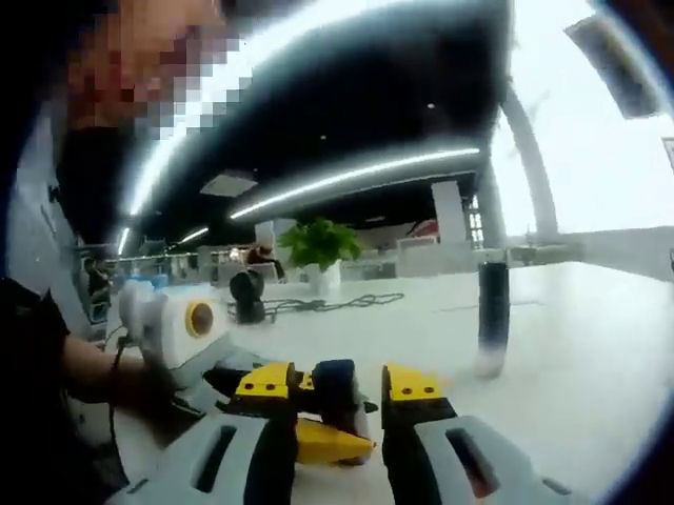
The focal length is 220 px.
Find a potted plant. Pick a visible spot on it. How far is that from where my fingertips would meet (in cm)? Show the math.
Where the fingertips would meet: pixel (366, 350), depth ~ 12.8 cm
Potted plant: pixel (319, 244), depth ~ 88.0 cm
Ahead = object depth - fingertip depth = 88.0 - 12.8 = 75.2 cm
Right of the fingertips ~ -12.2 cm
Down from the fingertips ~ -11.5 cm
Total distance = sqrt(ahead**2 + right**2 + down**2) = sqrt(75.2**2 + (-12.2)**2 + (-11.5)**2) = 77.0 cm
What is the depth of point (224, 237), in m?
4.867
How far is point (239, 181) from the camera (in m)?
3.476
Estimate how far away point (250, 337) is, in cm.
42.8
